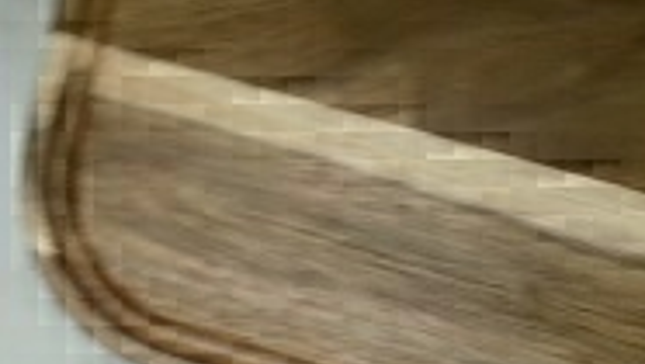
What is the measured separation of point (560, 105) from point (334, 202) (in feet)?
0.235

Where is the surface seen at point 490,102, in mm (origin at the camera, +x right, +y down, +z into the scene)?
(49, -23, 315)

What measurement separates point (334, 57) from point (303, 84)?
0.012 meters

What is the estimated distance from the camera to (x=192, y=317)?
1.021 feet

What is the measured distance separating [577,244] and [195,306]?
112mm

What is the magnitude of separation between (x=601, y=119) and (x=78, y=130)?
0.153m

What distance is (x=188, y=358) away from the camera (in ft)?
1.022

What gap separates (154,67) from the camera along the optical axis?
0.310 metres

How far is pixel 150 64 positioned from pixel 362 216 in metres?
0.076

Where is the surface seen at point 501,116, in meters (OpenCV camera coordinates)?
(0.052, -0.019, 0.315)

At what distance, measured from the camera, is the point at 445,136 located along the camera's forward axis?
315 millimetres

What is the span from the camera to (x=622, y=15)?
1.038 ft

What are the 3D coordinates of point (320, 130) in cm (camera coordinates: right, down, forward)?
(-0.1, -1.5, 31.3)

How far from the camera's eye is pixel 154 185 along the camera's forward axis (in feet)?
1.017

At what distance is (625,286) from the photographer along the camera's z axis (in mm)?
318

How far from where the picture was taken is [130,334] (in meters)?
0.311

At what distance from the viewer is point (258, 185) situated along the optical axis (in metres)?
0.312

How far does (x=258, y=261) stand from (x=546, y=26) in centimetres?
10.9
